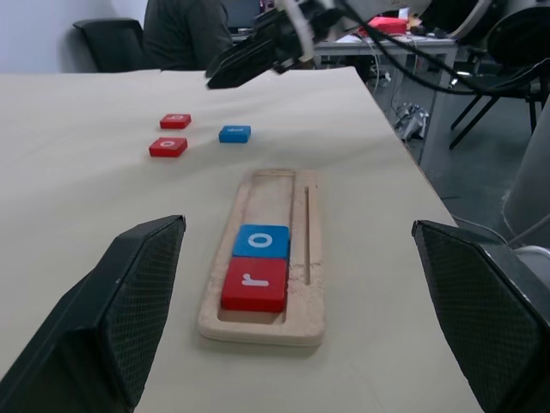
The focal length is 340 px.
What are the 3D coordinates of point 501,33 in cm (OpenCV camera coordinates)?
(20.3, -15.9, 29.8)

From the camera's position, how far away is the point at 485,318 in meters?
0.068

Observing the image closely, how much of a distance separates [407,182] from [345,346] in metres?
0.171

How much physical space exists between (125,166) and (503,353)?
1.033 feet

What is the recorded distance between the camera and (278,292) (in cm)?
16.0

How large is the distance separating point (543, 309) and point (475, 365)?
21 mm

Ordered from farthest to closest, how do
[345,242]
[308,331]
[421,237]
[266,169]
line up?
1. [266,169]
2. [345,242]
3. [308,331]
4. [421,237]

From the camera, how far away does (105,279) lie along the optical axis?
6.3 cm

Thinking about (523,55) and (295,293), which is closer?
(295,293)

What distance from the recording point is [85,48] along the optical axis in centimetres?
104.2

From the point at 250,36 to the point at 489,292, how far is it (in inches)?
12.19

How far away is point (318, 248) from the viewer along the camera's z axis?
0.194m

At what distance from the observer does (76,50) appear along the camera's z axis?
39.80 inches

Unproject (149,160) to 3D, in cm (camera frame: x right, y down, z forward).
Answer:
(-12.0, -4.7, 32.2)

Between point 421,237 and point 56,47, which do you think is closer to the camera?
point 421,237

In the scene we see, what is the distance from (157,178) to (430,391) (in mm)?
248

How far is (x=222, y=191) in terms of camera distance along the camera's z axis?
0.265 m

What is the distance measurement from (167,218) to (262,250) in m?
0.095

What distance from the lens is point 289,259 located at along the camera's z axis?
7.31 inches

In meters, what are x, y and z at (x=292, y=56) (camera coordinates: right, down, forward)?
(0.016, -0.140, 0.306)

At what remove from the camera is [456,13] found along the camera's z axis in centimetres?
30.4

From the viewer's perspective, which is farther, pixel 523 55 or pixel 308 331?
pixel 523 55

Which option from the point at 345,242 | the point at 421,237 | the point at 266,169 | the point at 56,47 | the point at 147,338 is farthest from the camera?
the point at 56,47
